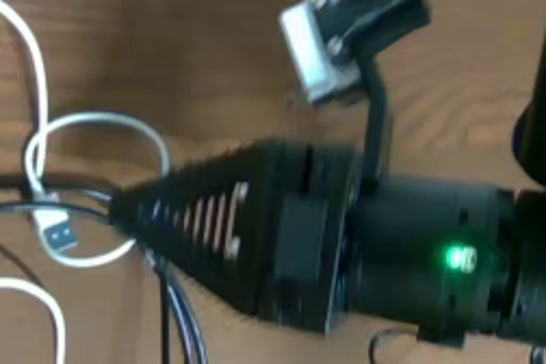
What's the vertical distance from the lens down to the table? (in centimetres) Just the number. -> 29.2
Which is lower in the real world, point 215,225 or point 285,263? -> point 215,225
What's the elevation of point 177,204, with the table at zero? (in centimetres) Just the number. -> 8.5
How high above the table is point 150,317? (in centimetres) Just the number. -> 0.0
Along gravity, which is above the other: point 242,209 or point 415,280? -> point 415,280
